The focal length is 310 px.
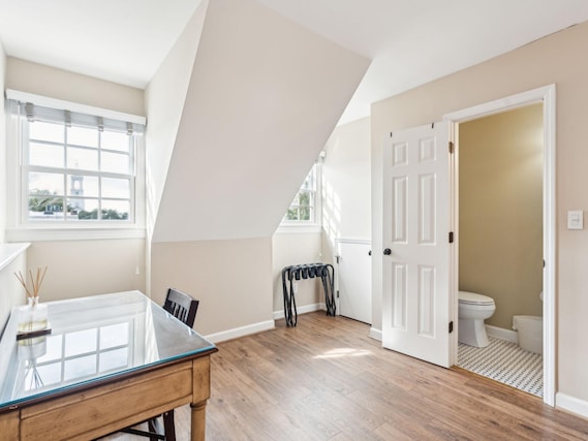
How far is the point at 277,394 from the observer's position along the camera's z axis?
2.24 meters

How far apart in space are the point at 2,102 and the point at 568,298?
4.26 meters

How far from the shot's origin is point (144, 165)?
10.5 ft

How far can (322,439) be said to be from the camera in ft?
5.80

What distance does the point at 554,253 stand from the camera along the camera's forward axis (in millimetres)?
2074

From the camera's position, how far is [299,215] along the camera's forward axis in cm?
432

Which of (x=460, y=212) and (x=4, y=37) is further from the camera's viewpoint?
(x=460, y=212)

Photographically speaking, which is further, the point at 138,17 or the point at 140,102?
the point at 140,102

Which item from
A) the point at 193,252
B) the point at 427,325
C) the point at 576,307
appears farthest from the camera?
the point at 193,252

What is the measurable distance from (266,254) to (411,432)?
7.56ft

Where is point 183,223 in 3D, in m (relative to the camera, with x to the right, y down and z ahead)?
(-1.05, 0.03, 2.98)

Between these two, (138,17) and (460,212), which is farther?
(460,212)

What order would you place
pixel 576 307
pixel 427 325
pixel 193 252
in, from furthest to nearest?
pixel 193 252
pixel 427 325
pixel 576 307

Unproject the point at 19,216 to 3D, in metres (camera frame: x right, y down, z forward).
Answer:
(-2.25, -0.03, 2.60)

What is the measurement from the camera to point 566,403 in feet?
6.53

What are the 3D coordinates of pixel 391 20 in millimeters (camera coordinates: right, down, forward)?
(631, -1300, 1998)

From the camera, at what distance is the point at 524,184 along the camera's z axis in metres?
3.15

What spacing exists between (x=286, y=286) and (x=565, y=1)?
11.3 feet

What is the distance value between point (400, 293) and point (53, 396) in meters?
2.64

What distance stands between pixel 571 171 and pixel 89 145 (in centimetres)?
388

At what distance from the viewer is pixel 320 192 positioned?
4.43 metres

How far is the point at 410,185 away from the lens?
9.30 feet

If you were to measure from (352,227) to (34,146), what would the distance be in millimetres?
3304
